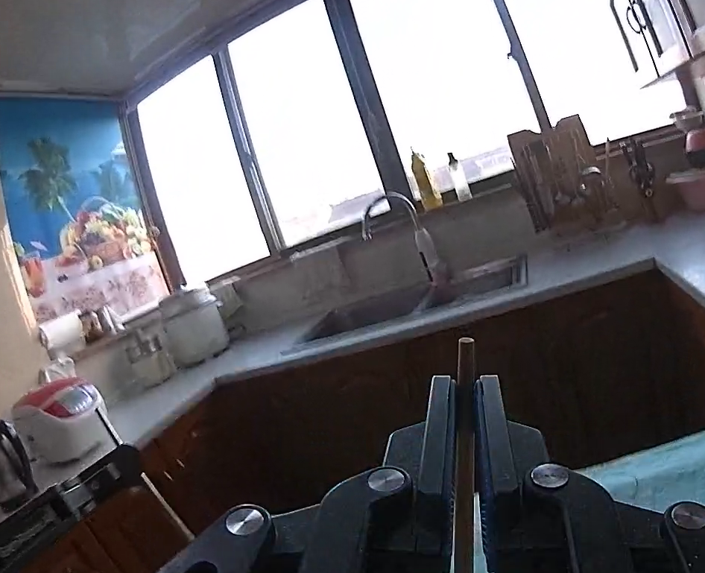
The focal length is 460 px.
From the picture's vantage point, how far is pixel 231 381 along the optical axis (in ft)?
4.949

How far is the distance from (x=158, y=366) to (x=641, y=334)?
5.655 ft

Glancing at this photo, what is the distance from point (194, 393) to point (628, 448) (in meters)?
1.366

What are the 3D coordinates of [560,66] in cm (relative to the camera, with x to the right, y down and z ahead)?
(78.9, -88.6, 154.3)

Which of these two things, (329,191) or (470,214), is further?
(329,191)

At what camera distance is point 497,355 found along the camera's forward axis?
1174 millimetres

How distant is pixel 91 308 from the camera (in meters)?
1.855

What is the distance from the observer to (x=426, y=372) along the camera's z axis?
1258 millimetres

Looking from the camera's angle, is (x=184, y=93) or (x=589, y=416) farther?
(x=184, y=93)

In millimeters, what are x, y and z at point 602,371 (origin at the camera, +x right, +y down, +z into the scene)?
(656, 236, 1081)

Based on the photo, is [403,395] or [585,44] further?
[585,44]

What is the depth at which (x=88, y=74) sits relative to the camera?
1882 mm

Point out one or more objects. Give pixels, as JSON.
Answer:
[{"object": "wooden chopstick", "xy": [464, 430]}]

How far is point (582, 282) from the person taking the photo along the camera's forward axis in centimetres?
104.9

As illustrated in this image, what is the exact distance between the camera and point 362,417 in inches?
53.88

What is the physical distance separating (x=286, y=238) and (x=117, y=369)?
987 mm

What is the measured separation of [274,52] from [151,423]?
1.668m

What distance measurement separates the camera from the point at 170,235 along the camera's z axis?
238.7cm
